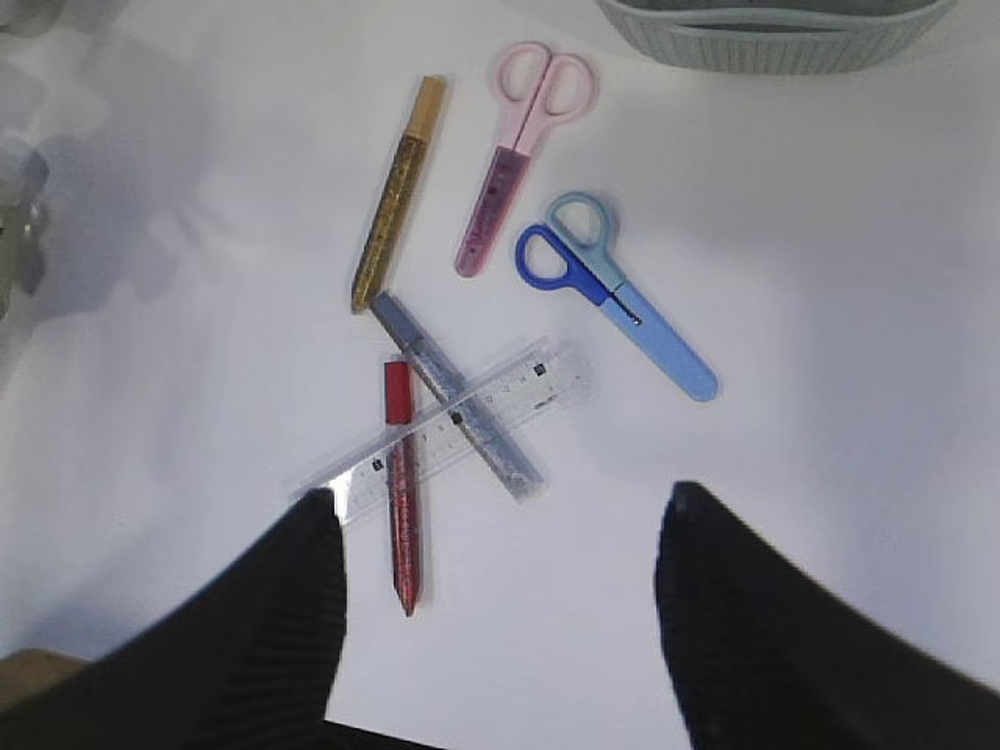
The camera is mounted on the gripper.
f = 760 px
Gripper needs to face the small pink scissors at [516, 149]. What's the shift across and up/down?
Right by 1.6 centimetres; up by 0.1 centimetres.
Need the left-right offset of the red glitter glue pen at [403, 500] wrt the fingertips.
Left by 4.4 centimetres.
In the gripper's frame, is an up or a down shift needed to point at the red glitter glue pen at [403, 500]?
Down.
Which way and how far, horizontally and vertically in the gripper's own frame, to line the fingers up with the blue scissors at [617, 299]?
Right by 6.4 centimetres; down by 6.2 centimetres.
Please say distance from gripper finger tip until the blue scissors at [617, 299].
26.6 centimetres.
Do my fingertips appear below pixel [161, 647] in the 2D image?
No.
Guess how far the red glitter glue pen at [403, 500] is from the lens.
39.9 centimetres.
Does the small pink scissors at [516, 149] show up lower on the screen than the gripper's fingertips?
No.
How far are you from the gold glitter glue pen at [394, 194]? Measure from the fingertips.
30.7 centimetres.
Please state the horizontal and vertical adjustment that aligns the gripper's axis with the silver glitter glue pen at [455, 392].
Left by 1.7 centimetres; down by 11.2 centimetres.
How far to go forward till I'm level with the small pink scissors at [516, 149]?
30.4 centimetres.
